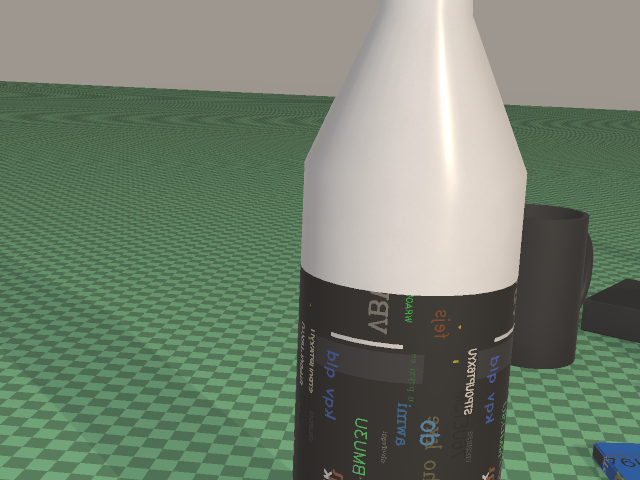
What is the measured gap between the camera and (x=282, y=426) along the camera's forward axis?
547 millimetres

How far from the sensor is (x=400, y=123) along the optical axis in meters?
0.278

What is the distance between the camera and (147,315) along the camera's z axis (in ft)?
2.500

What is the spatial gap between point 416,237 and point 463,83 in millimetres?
51

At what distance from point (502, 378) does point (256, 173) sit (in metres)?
1.395

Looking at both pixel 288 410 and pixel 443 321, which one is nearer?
pixel 443 321

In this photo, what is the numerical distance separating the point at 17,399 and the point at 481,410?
0.371m

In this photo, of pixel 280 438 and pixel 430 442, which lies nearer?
pixel 430 442

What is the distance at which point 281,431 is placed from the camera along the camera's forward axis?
1.772 feet

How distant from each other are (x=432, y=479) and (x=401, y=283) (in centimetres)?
6.7

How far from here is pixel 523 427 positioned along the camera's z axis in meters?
0.561

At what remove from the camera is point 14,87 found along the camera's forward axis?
14.543 ft

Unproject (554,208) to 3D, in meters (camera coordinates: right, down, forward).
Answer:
(0.185, -0.025, 0.708)

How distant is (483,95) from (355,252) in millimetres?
64

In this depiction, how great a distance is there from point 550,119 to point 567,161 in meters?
1.634

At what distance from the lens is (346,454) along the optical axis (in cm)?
29.7

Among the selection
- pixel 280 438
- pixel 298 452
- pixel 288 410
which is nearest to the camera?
pixel 298 452

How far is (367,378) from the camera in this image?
0.289m

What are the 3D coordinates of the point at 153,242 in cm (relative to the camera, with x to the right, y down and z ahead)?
(-19.4, 0.3, 104.8)

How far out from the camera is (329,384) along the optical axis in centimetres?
29.8

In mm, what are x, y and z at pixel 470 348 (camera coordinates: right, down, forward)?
(48, 35, 289)

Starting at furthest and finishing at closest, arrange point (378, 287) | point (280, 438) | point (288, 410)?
point (288, 410)
point (280, 438)
point (378, 287)
